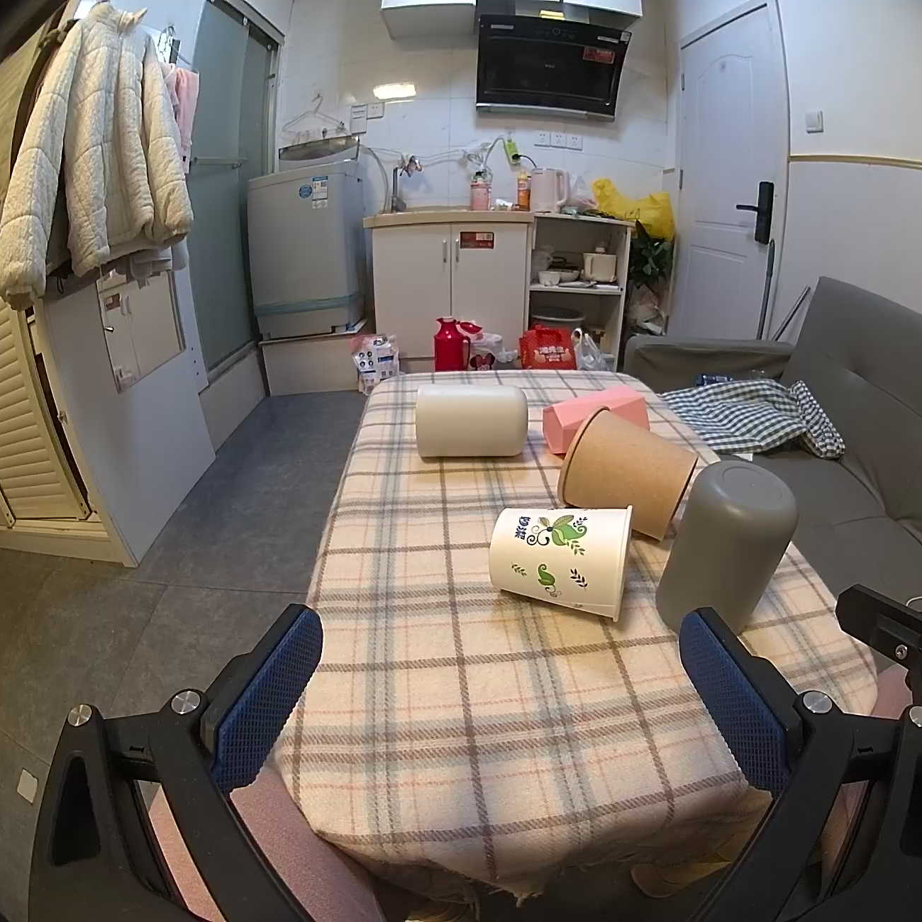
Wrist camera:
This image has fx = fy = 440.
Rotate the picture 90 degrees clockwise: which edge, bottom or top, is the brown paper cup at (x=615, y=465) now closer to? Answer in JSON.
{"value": "bottom"}
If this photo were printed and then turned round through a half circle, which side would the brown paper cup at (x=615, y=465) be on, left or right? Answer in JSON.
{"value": "left"}
